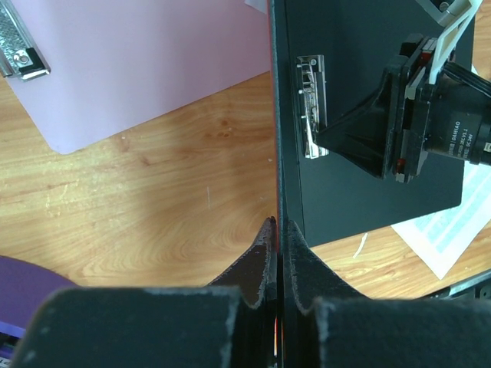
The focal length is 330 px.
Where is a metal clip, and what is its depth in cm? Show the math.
Location: (310, 64)
Endpoints: (309, 56), (315, 158)
Size in the image = √((315 − 309)² + (158 − 56)²) = 102 px
Real size ≈ 9.9 cm
Depth = focal length × real size ÷ size in the image = 330 × 9.9 ÷ 102 = 32.0 cm
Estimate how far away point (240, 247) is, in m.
0.344
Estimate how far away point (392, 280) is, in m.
0.438
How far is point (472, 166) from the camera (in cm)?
44.0
